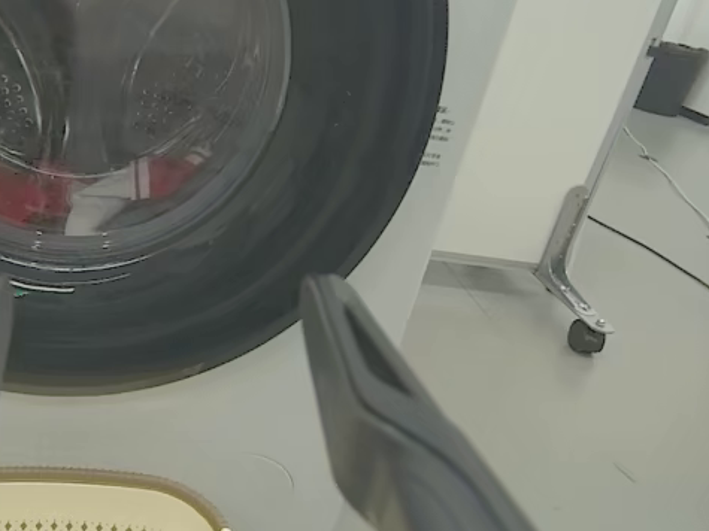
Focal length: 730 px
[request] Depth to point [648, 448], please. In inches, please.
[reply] 43.9in
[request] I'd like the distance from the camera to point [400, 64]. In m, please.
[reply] 0.464m
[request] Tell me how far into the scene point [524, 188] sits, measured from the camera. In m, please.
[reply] 1.314m
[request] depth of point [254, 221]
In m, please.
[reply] 0.502m
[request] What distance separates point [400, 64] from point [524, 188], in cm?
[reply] 88.4cm
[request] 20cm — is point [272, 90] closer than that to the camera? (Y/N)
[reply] N
